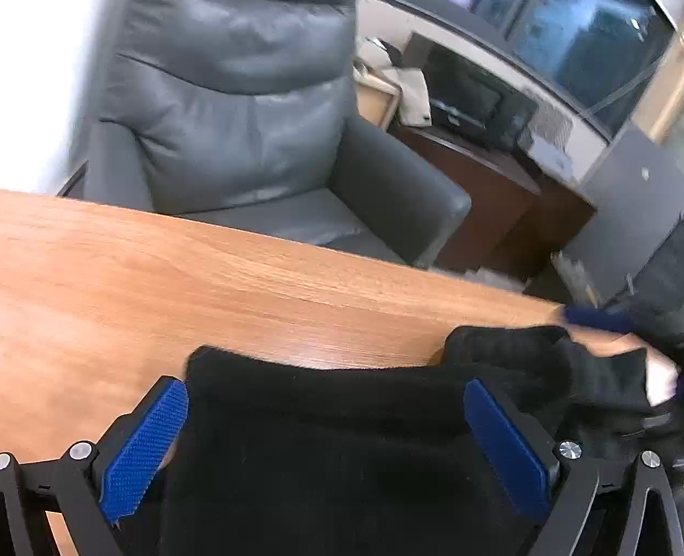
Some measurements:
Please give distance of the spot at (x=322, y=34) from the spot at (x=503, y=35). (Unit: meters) Approx. 1.113 m
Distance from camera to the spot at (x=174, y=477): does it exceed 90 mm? Yes
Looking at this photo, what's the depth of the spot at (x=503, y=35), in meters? Approx. 1.120 m
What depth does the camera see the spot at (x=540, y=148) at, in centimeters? Approx. 129.1 cm
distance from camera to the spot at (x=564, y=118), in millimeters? Approx. 1342 mm
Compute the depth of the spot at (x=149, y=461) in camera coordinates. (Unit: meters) Approx. 0.073 m
